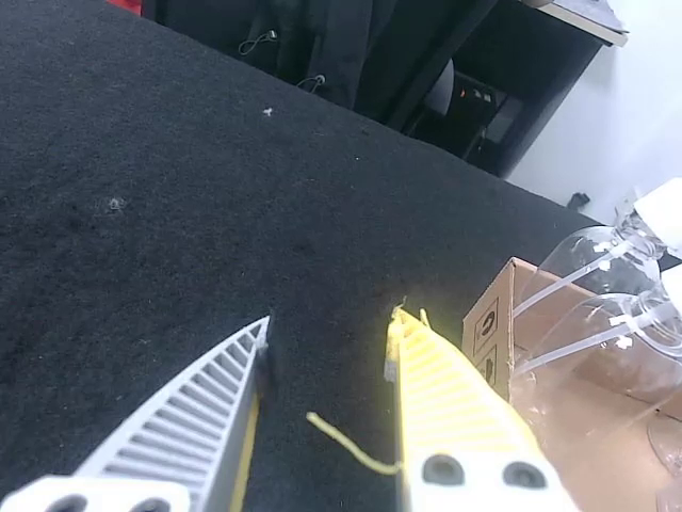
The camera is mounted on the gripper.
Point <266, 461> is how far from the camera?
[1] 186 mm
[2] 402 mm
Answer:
1
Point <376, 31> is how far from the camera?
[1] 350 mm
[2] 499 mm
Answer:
2
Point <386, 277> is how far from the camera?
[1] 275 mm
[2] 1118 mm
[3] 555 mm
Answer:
1
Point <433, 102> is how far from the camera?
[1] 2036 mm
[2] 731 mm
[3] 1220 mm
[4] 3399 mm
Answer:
2
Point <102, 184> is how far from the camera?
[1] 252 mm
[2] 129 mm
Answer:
1
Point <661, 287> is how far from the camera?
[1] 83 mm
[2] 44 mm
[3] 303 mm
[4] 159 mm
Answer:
4
